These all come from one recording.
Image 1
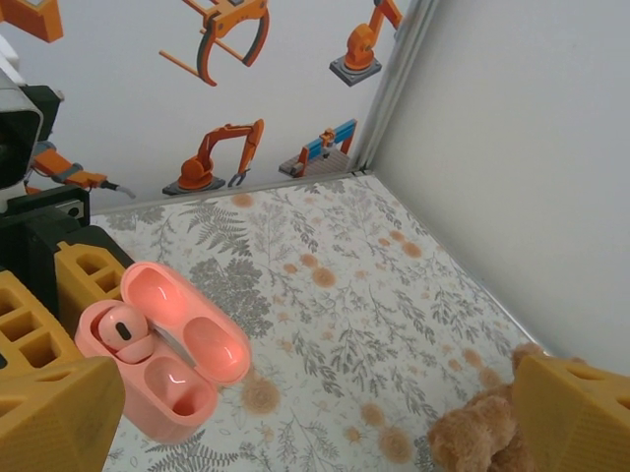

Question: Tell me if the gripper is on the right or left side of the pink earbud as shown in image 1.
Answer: right

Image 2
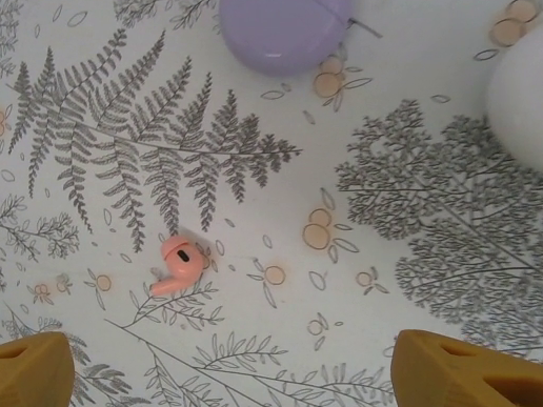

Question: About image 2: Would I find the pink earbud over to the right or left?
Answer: left

